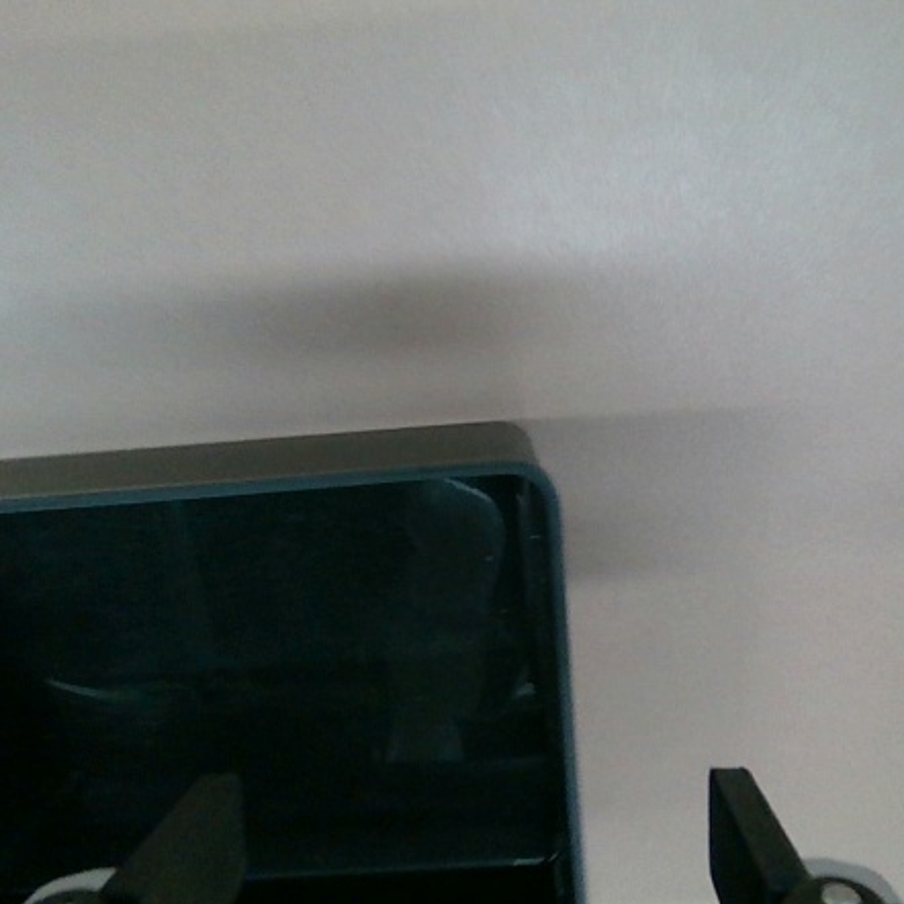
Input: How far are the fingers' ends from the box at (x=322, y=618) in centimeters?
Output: 20.1
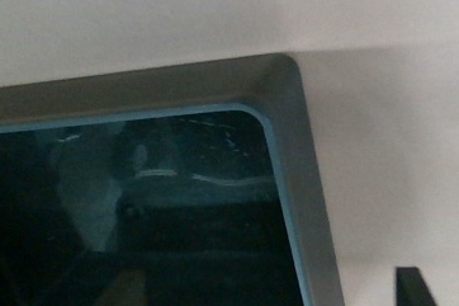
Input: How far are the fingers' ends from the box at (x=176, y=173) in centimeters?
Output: 20.4
